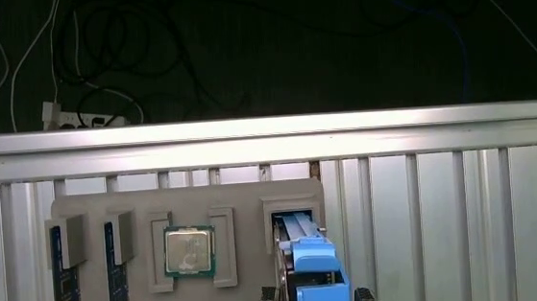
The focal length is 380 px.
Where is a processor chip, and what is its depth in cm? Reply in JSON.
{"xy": [189, 253], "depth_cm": 27.9}
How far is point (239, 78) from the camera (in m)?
1.118
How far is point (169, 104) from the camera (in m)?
1.109
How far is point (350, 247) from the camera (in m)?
0.307
